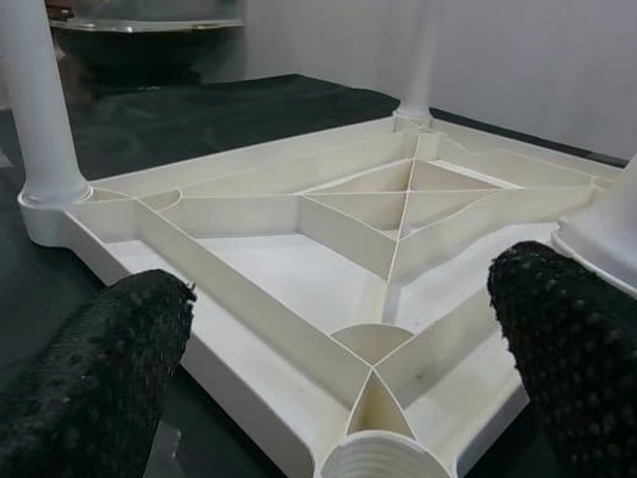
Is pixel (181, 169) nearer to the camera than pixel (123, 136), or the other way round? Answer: pixel (181, 169)
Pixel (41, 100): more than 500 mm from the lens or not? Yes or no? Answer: no
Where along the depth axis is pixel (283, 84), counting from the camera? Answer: ~990 mm
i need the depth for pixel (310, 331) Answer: ~260 mm
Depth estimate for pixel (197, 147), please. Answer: ~633 mm
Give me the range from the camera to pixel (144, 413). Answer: ~76 mm
